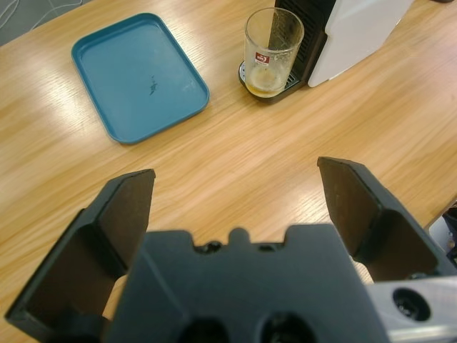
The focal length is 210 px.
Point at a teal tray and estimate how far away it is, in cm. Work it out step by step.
Location: (139, 75)
Edge pixels: (91, 99), (184, 54)
Span in pixels = √((184 - 91)² + (99 - 54)²) = 103 px
Physical span ≈ 17.2 cm
Depth = focal length · physical span / span in pixels = 210 · 17.2 / 103 = 35.1 cm
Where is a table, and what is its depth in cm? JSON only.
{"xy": [235, 153], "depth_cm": 33.0}
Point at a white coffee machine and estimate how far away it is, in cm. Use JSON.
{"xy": [357, 32], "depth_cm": 28.6}
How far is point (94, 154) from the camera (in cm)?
32.4
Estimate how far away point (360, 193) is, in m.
0.083
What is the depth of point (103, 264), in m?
0.079
